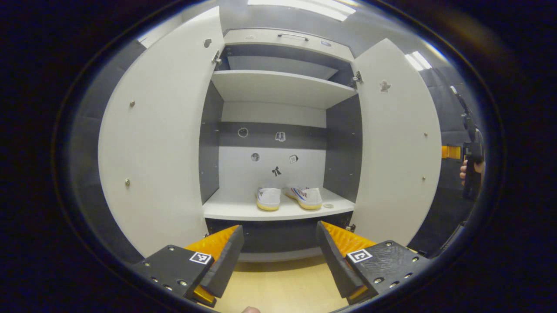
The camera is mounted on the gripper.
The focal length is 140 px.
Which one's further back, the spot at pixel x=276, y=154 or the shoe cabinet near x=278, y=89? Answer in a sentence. Between the shoe cabinet near x=278, y=89 and the spot at pixel x=276, y=154, the one that lies farther from the camera is the spot at pixel x=276, y=154.
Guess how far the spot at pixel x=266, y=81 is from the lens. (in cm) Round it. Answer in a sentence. The z-distance from the camera to the spot at pixel x=266, y=81 is 41 cm.
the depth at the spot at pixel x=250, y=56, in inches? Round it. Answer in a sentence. The range from the camera to the spot at pixel x=250, y=56 is 16 in.
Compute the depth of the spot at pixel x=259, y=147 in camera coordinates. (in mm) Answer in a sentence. Measured from the camera, the spot at pixel x=259, y=147 is 623 mm away.
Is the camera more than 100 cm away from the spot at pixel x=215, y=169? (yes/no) no
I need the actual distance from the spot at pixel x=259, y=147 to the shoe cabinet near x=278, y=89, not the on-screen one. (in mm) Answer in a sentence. The direct distance between the spot at pixel x=259, y=147 and the shoe cabinet near x=278, y=89 works out to 299 mm.
